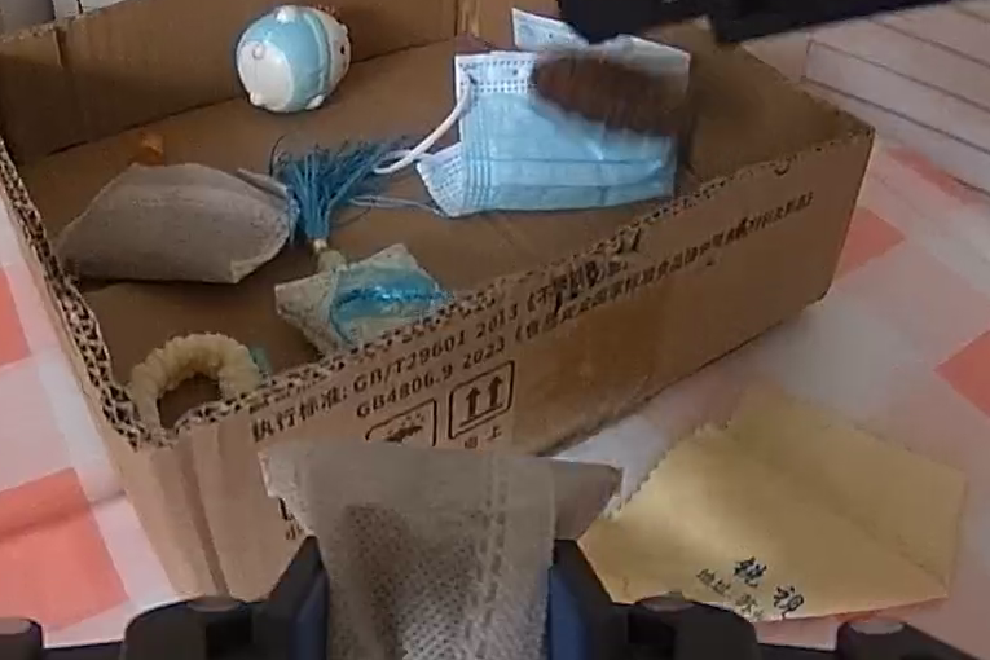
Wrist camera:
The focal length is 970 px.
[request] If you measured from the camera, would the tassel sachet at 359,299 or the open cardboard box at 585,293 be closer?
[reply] the open cardboard box
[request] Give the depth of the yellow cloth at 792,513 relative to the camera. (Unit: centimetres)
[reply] 26.7 centimetres
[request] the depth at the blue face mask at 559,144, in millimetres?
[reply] 347 millimetres
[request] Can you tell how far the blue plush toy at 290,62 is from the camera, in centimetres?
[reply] 39.2 centimetres
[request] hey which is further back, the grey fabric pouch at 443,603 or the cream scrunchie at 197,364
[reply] the cream scrunchie
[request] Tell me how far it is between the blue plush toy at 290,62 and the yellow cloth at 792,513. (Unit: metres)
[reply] 0.266 metres
